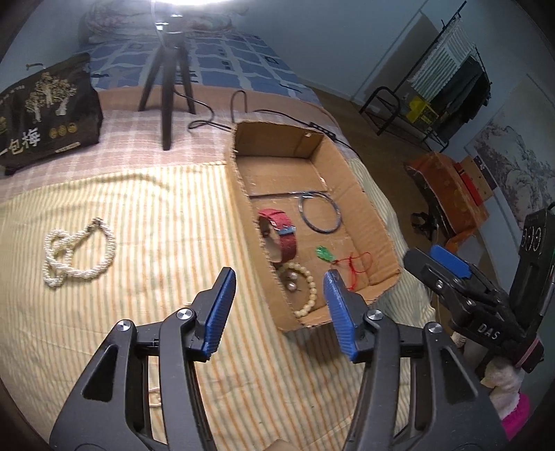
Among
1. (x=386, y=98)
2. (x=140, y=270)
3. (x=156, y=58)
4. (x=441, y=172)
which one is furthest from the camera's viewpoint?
(x=386, y=98)

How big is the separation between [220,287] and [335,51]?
1973 mm

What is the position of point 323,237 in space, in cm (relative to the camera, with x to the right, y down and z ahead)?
(6.3, 2.5, 29.5)

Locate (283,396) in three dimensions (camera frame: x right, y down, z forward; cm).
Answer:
(0.6, 18.8, 17.0)

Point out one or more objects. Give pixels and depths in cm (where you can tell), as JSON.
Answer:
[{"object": "dark bangle", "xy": [320, 213]}, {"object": "black tripod", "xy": [168, 80], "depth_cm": 22.3}, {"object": "white pearl necklace", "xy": [78, 251]}, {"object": "shallow cardboard box", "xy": [377, 228], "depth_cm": 27.7}, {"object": "red-strap watch", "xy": [283, 234], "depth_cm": 20.3}, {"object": "cream bead bracelet", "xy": [312, 295]}]

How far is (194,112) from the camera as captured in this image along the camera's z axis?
0.346m

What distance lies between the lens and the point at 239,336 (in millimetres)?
192

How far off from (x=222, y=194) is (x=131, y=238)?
0.422 ft

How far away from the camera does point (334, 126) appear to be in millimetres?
509

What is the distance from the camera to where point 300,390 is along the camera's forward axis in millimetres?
179

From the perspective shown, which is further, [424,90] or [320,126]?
[424,90]

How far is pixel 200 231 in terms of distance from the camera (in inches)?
9.24

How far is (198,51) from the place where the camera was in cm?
57.0

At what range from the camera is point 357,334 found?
0.069m

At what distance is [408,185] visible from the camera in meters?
1.341

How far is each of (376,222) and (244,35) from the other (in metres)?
1.330

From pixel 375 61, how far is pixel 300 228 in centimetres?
210.0

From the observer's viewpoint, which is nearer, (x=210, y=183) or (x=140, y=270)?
(x=140, y=270)
